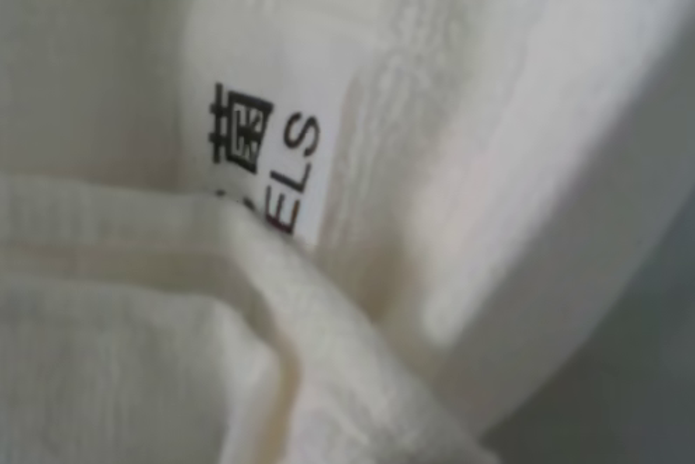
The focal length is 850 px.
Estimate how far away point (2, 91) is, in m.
0.11
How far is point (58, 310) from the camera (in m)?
0.12
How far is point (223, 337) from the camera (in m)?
0.11
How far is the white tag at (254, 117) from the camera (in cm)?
10.3
